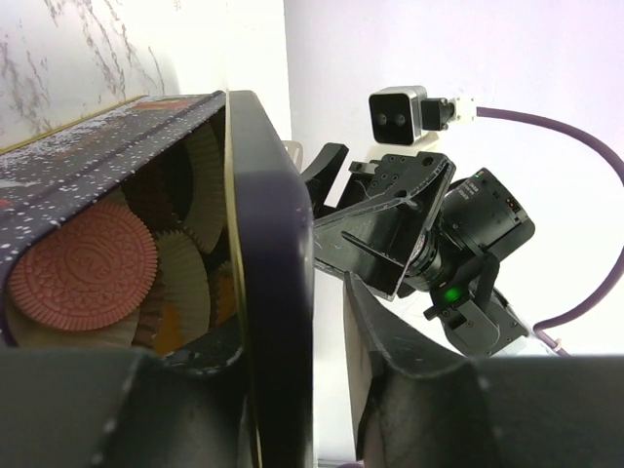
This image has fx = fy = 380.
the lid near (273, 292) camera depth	6.4 cm
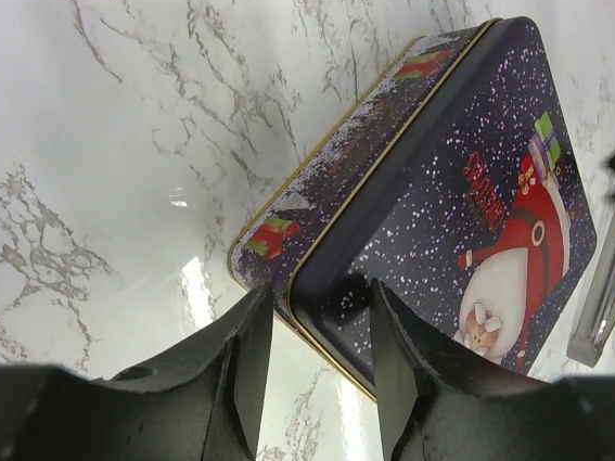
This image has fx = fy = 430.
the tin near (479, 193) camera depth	17.9 cm
